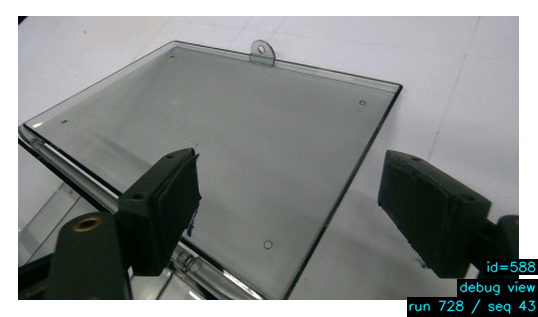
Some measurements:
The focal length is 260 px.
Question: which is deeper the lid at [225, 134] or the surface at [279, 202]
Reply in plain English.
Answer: The lid at [225, 134] sits farther back.

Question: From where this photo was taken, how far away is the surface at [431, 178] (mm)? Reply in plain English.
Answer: 72 mm, roughly.

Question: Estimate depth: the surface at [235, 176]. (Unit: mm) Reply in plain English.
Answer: 142 mm.

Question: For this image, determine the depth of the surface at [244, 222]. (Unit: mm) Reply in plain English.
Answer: That's 128 mm.

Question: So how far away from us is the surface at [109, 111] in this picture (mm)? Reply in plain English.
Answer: Close to 201 mm.

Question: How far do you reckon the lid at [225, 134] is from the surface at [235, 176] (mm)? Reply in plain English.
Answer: That's roughly 30 mm.

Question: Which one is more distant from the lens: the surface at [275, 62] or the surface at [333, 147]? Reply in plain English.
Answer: The surface at [275, 62] sits farther back.

